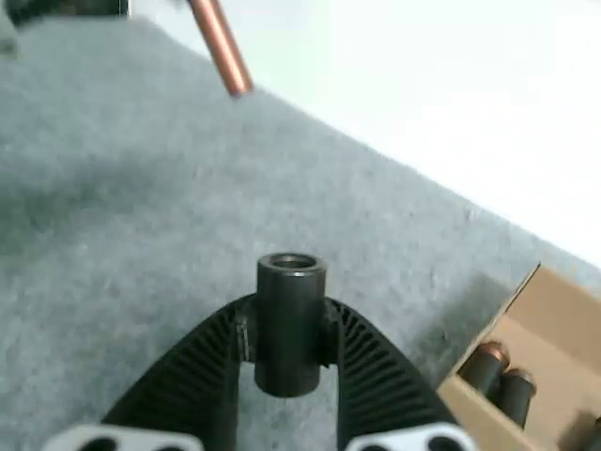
> Tell me the distance from the viewpoint to the short black cylindrical sleeve at pixel 289,320.
0.112 m
> From the viewpoint of this shot, is pixel 275,223 under 0.2 m away? Write 1 for yes and 0 for no.
0
> Estimate the camera's range to pixel 122,333.
0.233 m
> quick q: pixel 469,13 under 0.28 m from the cam? Write 1 for yes and 0 for no.
0
